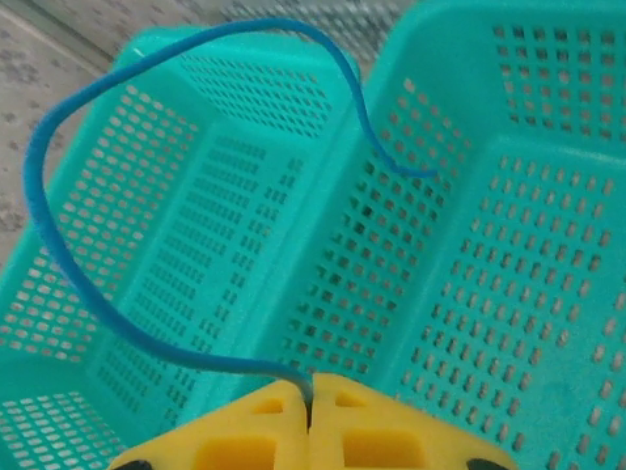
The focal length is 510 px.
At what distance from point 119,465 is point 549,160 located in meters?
0.312

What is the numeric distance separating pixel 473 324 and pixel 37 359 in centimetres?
37.1

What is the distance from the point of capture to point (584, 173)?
303 millimetres

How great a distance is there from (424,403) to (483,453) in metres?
0.260

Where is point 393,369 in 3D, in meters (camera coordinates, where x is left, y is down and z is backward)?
(-0.051, 0.085, -0.329)

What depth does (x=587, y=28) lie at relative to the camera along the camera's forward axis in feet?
0.767

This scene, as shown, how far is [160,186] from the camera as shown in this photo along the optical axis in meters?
0.484

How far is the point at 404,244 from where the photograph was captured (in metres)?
0.318

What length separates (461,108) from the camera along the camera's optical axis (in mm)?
309

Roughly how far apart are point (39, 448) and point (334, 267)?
0.271 meters

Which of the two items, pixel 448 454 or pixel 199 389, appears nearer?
pixel 448 454

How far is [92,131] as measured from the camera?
0.429m

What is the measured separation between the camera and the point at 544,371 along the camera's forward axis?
11.18 inches

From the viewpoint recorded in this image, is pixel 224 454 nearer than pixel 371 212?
Yes

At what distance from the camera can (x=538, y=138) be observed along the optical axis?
0.319 metres

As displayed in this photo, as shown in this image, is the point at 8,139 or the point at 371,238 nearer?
the point at 371,238

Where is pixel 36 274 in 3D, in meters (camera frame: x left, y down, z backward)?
(0.241, 0.034, -0.440)

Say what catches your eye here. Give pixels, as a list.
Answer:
- blue cable [250, 22]
